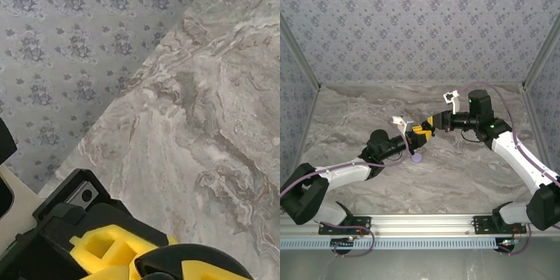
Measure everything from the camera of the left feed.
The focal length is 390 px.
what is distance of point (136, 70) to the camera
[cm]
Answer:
about 78.4 cm
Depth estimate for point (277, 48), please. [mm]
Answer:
about 509 mm
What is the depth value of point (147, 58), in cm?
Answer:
about 79.0 cm
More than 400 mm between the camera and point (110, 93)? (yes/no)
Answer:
yes
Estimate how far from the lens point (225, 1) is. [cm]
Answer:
about 64.7 cm
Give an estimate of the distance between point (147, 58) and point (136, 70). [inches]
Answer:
about 1.4 in
